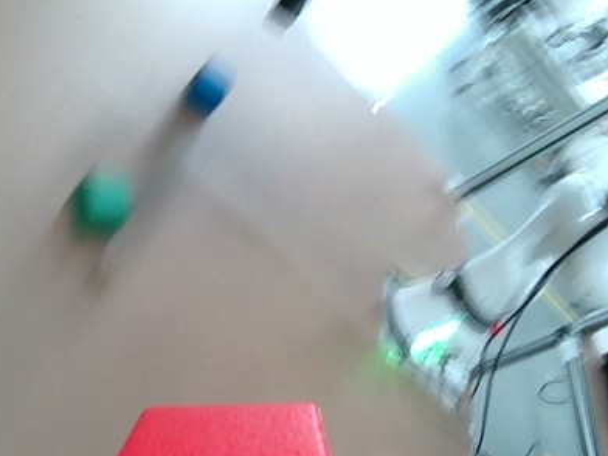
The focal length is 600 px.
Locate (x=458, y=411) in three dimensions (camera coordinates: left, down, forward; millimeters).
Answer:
(-288, 345, 1113)

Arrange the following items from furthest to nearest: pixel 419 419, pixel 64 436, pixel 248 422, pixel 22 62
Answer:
pixel 419 419, pixel 22 62, pixel 64 436, pixel 248 422

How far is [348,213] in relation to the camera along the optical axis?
1.187 metres

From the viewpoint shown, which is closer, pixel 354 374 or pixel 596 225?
pixel 596 225

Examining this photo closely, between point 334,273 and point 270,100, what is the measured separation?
1.244 ft

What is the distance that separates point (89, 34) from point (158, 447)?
86.6 centimetres

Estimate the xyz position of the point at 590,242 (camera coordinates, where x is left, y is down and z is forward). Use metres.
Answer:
(-0.409, 0.023, 0.888)

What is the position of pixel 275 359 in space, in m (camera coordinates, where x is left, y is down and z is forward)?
(0.040, 0.182, 0.818)

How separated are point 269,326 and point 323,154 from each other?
1.634 ft

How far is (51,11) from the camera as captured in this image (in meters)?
0.849

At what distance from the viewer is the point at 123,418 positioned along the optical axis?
0.598 meters

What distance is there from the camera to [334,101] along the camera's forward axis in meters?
1.416

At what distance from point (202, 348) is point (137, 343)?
0.095 m

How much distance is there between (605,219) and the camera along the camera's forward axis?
0.862 m

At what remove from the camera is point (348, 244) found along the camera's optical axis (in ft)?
3.692

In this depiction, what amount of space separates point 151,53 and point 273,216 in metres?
0.324

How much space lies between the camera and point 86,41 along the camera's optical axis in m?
0.875

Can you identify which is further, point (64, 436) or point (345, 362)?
point (345, 362)

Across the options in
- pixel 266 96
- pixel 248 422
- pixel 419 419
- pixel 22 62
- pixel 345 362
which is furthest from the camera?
pixel 266 96

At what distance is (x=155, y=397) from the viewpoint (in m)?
0.640

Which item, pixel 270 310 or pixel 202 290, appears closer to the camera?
pixel 202 290

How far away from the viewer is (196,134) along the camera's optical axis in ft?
3.128

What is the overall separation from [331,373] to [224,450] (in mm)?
780
